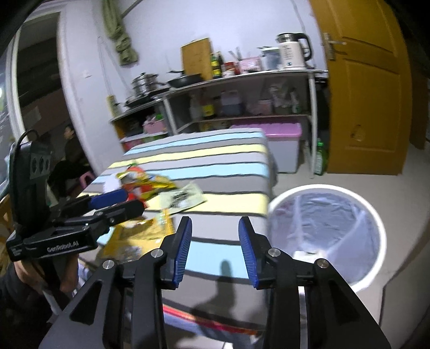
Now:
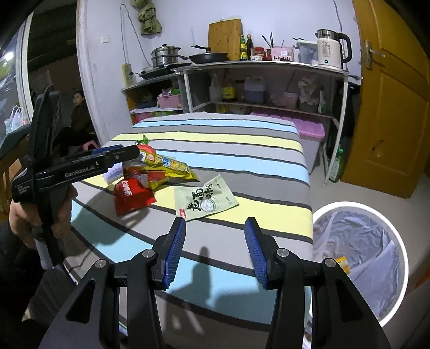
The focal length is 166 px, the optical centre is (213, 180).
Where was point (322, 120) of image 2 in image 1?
[300, 120]
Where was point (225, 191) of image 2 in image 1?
[197, 192]
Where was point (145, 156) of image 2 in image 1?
[136, 174]
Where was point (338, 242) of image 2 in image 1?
[313, 223]
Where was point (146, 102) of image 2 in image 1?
[134, 130]
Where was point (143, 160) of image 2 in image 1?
[135, 177]
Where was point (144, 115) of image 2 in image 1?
[134, 142]
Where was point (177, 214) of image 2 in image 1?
[162, 212]
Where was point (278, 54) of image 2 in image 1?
[246, 66]
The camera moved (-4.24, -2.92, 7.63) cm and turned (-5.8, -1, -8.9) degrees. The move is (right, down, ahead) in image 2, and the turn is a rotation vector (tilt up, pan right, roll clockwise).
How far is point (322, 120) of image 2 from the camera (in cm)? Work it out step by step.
Match in image 1: (300, 120)
Lens distortion: too large to triangulate
Depth by eye ≈ 97.3 cm
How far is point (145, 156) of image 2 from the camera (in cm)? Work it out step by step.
Match in image 1: (136, 174)
Lens distortion: too large to triangulate
Depth by eye ≈ 21.6 cm
